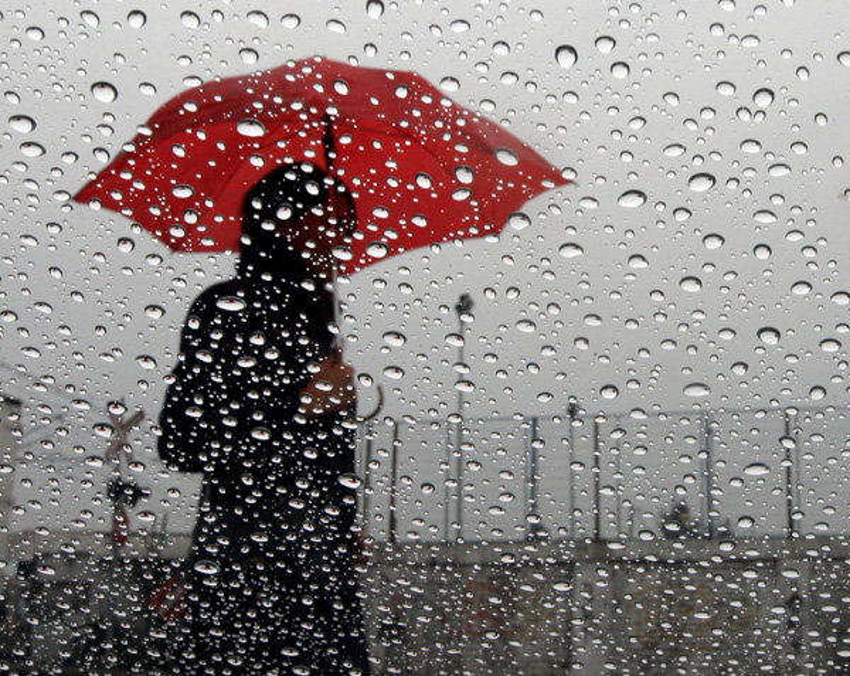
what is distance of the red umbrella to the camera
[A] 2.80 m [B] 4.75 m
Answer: A
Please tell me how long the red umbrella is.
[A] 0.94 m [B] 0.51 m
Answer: A
